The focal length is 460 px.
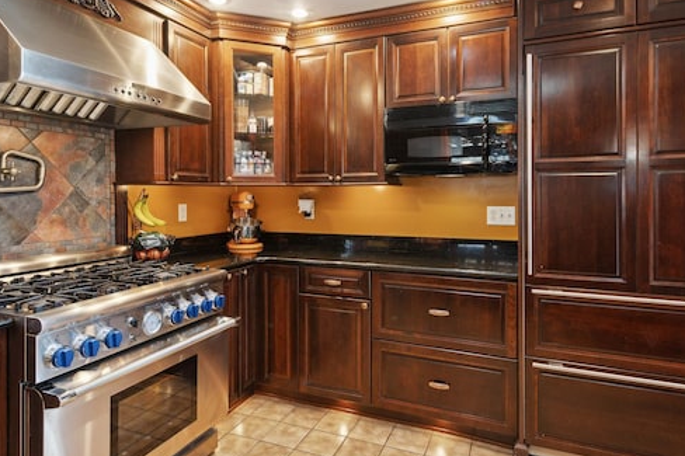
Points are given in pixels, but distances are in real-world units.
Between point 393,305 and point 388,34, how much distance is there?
1607 millimetres

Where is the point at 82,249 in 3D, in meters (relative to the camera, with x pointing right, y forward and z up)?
(-1.35, 2.38, -0.11)

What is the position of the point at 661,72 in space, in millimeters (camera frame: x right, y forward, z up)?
(1377, 1958, 673)

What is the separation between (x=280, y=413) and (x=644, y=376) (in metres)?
1.89

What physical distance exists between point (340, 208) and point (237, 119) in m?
0.94

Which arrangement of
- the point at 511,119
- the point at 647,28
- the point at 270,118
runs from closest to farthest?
the point at 647,28 < the point at 511,119 < the point at 270,118

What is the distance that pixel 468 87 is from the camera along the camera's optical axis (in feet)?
8.43

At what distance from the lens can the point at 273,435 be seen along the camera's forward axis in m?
2.49

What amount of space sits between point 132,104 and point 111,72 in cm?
15

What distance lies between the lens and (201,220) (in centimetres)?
323

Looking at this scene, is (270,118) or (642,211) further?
(270,118)

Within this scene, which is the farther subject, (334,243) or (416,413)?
(334,243)

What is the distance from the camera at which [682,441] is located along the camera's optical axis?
1993 mm

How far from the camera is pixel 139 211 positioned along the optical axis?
8.66 feet

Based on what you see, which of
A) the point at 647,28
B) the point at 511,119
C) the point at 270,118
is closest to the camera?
the point at 647,28

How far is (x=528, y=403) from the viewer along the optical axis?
2.25m

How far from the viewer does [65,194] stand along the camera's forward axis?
2301mm

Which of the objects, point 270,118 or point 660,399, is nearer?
point 660,399

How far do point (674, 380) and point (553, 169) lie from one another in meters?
1.04

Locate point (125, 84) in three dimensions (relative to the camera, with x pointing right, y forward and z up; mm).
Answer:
(-881, 1851, 582)

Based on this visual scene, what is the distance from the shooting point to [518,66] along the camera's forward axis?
7.24 ft

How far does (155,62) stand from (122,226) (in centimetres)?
96

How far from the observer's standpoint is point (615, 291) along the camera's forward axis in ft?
6.80
